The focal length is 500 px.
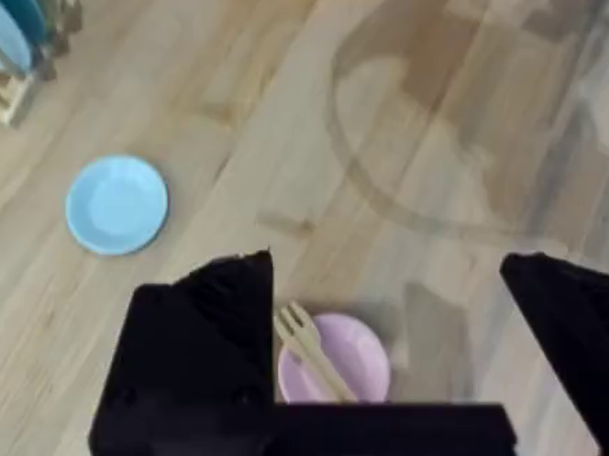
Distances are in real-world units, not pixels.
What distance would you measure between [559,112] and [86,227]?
39.8 centimetres

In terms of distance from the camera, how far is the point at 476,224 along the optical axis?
406 mm

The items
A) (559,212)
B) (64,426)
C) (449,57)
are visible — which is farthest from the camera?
(449,57)

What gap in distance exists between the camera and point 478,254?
1.311 ft

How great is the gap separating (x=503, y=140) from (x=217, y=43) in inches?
10.05

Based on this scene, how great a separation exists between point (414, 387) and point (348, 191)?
157 mm

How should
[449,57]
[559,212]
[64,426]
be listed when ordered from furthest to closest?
1. [449,57]
2. [559,212]
3. [64,426]

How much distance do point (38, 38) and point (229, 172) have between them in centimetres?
17.9

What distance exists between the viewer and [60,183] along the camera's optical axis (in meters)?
0.398

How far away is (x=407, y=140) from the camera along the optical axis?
422mm

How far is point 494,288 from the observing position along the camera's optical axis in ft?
1.291

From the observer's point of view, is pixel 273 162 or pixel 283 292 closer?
pixel 283 292

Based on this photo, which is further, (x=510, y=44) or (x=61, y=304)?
(x=510, y=44)

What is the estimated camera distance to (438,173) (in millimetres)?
416

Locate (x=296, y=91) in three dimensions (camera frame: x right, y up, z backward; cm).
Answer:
(-0.7, 11.6, -42.9)

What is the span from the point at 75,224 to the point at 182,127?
11.6 centimetres

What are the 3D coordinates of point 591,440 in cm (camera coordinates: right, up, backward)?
(20.2, -15.0, -36.9)

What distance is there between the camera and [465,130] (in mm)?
426

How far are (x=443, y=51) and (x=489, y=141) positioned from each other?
0.090m

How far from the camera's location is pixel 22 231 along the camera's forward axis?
0.386 meters

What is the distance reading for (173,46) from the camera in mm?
434

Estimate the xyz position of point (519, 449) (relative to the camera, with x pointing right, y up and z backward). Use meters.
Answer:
(0.150, -0.156, -0.364)

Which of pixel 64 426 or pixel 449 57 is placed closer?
pixel 64 426
